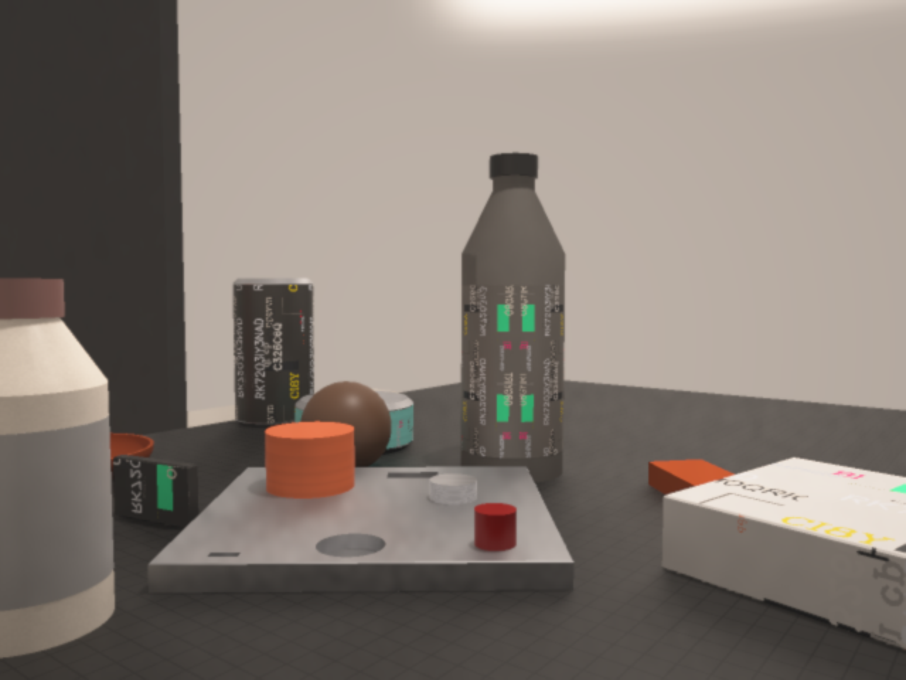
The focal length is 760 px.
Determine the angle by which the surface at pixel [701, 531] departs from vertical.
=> 0°
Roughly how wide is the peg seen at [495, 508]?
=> 1.7 cm
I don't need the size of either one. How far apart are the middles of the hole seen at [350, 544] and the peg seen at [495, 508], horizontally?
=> 5.9 cm
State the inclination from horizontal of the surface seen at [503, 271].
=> 90°
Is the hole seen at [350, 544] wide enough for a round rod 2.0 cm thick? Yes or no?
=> Yes
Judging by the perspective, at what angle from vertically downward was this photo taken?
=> 86°
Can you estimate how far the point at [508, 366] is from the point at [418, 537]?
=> 15.1 cm
